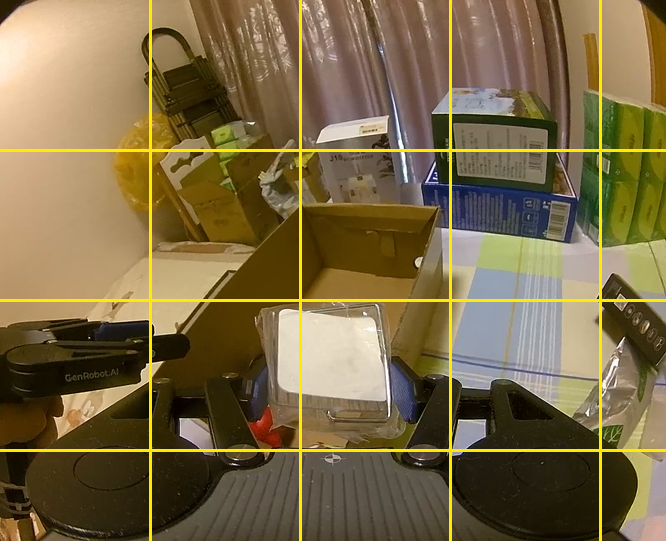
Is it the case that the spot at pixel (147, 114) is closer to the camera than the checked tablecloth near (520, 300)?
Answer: no
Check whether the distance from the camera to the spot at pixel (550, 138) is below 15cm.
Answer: no
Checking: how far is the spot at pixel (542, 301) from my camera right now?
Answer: 37.1cm
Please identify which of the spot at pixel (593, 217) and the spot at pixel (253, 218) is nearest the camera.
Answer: the spot at pixel (593, 217)
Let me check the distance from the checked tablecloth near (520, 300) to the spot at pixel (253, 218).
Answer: 106.3cm
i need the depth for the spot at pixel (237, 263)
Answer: 115.7cm
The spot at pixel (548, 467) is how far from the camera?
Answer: 4.2cm
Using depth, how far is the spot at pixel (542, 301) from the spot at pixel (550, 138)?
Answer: 24.4cm
